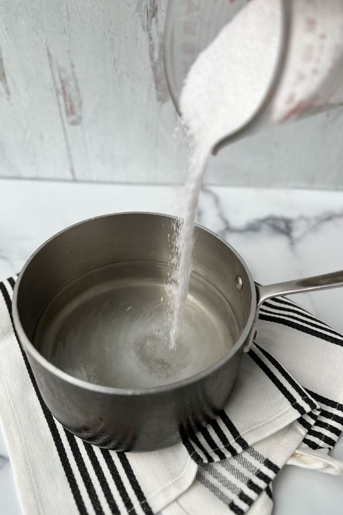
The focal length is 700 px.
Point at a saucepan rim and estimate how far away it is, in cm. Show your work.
Position in the image: (117, 390)
Edge pixels: (16, 330), (251, 324)
Span in the image = √((251 - 16)² + (330 - 324)²) = 235 px
Actual span ≈ 17.4 cm
Depth = focal length · actual span / span in the image = 700 · 17.4 / 235 = 51.8 cm
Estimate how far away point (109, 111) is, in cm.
80.5
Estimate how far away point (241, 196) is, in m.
0.874
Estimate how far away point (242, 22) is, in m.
0.540
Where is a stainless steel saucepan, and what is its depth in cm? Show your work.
Position in the image: (129, 328)
Edge pixels: (20, 341), (342, 284)
Span in the image = √((342 - 20)² + (341 - 284)²) = 327 px
Actual span ≈ 30.8 cm
Depth = focal length · actual span / span in the image = 700 · 30.8 / 327 = 65.9 cm
